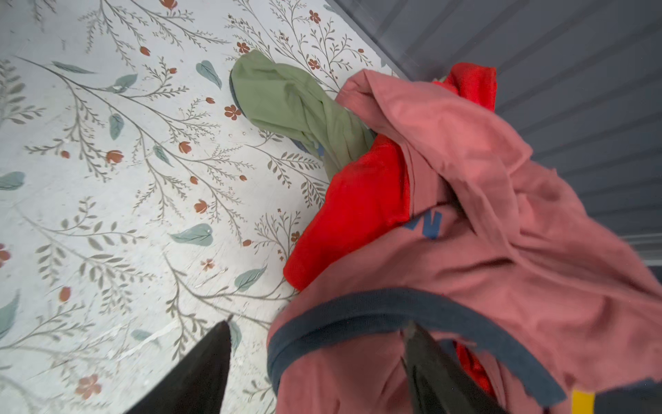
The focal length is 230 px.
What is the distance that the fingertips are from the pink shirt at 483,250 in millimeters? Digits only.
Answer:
135
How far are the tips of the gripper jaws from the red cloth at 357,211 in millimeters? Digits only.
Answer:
127
